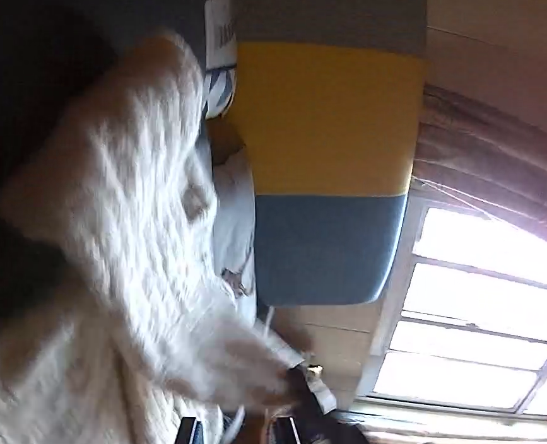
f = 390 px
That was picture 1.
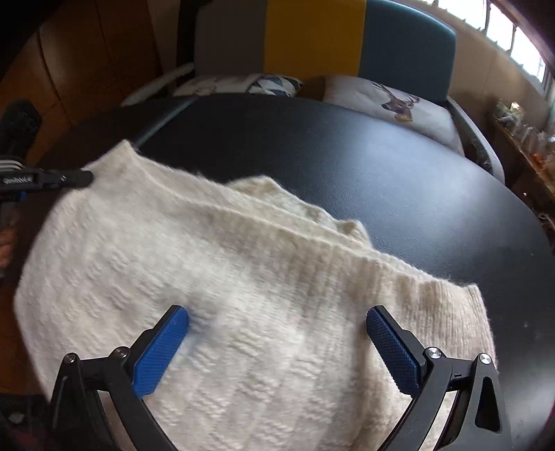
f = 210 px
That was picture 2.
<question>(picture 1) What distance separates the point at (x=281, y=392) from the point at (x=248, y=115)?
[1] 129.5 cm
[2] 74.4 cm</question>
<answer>[2] 74.4 cm</answer>
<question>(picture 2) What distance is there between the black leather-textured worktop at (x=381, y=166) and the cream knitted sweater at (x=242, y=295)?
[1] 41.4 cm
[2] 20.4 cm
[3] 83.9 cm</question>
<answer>[2] 20.4 cm</answer>
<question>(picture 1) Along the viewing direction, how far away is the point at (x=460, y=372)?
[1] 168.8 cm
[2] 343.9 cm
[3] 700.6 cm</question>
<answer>[1] 168.8 cm</answer>
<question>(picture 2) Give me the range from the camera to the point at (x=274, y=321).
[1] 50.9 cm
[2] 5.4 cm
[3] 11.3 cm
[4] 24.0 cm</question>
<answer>[3] 11.3 cm</answer>
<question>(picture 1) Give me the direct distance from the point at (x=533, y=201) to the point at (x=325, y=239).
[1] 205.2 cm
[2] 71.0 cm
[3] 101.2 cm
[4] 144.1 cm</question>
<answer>[2] 71.0 cm</answer>
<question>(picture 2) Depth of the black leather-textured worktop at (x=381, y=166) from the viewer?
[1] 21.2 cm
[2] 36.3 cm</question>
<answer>[1] 21.2 cm</answer>
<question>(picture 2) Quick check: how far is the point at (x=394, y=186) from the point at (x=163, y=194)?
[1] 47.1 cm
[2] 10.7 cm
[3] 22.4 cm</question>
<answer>[3] 22.4 cm</answer>
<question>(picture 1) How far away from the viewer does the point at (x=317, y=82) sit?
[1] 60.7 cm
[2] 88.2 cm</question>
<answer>[2] 88.2 cm</answer>
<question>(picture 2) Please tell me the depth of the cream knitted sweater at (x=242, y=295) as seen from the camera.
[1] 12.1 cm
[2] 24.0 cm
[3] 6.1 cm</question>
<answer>[1] 12.1 cm</answer>
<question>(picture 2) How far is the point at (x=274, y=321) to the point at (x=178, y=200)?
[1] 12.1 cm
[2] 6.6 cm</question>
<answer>[1] 12.1 cm</answer>
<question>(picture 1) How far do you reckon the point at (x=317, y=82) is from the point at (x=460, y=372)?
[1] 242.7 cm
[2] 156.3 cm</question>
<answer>[2] 156.3 cm</answer>
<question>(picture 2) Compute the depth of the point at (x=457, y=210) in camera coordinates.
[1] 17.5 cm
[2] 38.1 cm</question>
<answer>[1] 17.5 cm</answer>
